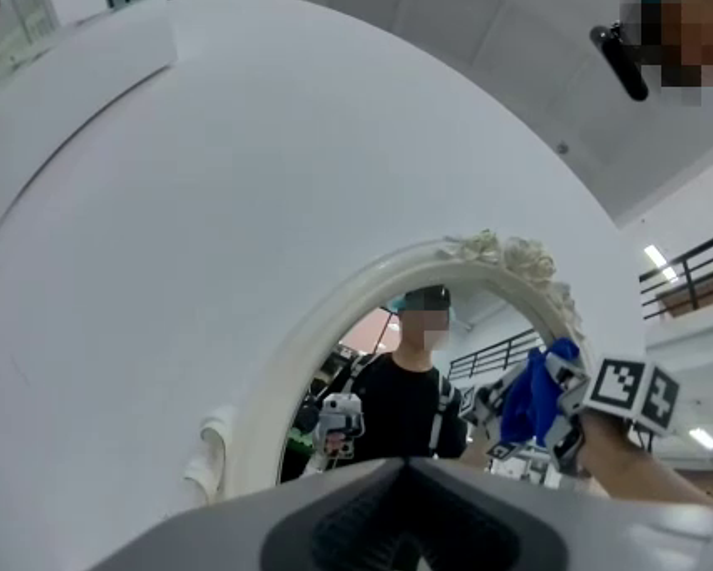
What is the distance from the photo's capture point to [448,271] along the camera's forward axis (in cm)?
35.1

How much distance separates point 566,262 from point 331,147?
55.9cm

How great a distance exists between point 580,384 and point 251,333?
39.8 cm

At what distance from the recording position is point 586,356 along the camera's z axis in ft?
0.999

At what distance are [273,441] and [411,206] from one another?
1.340ft

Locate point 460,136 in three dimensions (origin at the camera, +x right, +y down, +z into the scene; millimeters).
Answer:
(252, -399, 591)

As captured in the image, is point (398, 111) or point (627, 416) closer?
point (627, 416)

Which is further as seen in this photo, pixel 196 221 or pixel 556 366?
pixel 196 221

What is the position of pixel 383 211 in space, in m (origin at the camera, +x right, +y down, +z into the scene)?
(0.042, -0.123, 0.415)

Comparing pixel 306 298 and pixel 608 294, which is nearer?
pixel 306 298

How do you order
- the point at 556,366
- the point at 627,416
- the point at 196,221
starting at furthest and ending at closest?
1. the point at 196,221
2. the point at 556,366
3. the point at 627,416

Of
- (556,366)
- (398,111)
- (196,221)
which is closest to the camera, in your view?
(556,366)

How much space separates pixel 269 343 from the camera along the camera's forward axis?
0.969ft

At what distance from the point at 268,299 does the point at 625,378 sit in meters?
0.415

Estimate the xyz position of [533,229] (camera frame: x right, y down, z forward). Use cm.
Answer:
(38.2, -13.8, 47.7)

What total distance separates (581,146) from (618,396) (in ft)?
15.134

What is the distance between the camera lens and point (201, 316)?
0.305 metres

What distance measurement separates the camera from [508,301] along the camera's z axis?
1.295 ft

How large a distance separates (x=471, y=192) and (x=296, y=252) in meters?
0.374

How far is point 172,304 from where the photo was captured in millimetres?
309

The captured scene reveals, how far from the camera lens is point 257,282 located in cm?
33.2

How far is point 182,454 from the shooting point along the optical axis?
227mm

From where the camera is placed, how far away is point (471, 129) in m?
0.623
